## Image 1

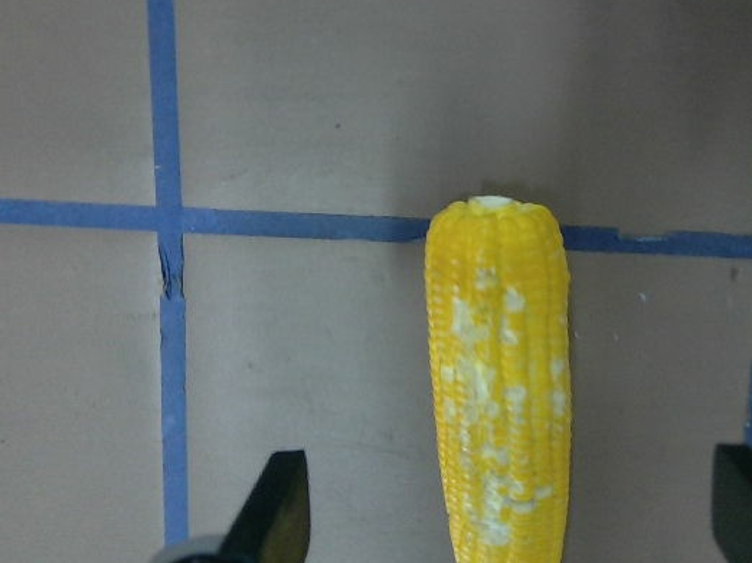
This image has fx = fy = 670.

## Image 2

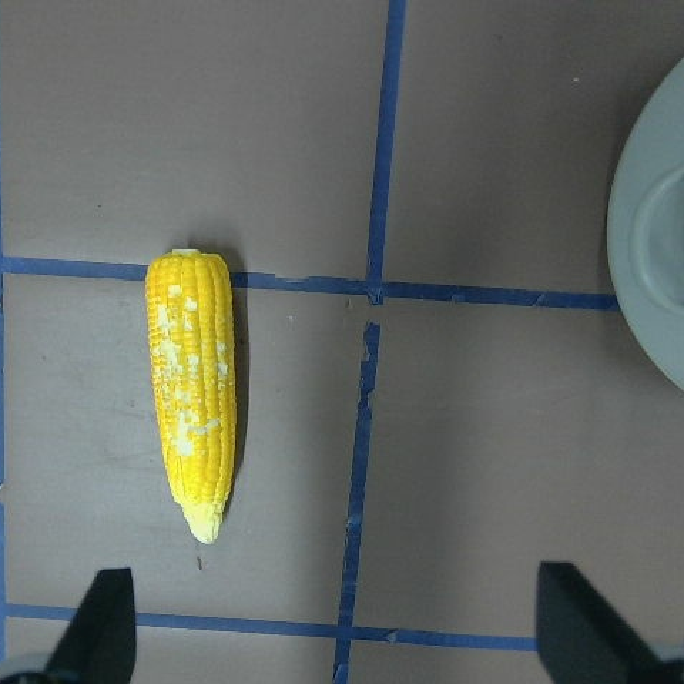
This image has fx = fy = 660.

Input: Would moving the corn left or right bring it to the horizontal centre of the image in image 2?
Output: right
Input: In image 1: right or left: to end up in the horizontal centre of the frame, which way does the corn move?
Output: left
